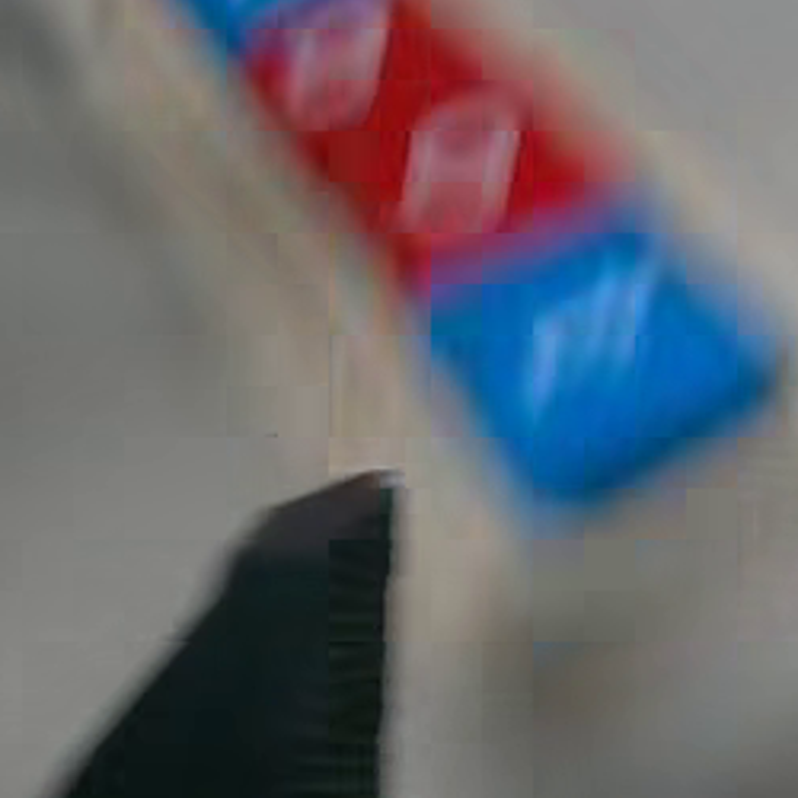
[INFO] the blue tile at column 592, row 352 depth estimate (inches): 5.5
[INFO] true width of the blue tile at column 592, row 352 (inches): 1.2
